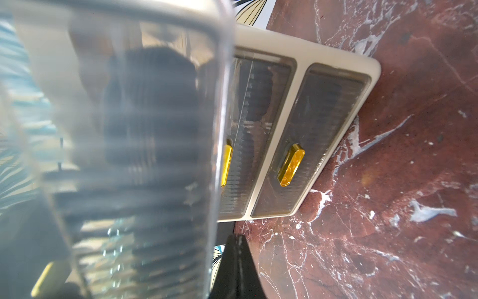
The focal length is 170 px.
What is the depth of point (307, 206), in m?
0.238
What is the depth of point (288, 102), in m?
0.146
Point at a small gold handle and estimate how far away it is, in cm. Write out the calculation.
Pixel: (296, 153)
Edge pixels: (280, 184), (300, 145)
Apparent size = sqrt((300 - 280)^2 + (184 - 145)^2) = 44 px
Actual size ≈ 4.7 cm
Distance from the camera = focal length * actual size / apparent size = 170 * 4.7 / 44 = 18.2 cm
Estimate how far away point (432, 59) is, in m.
0.121
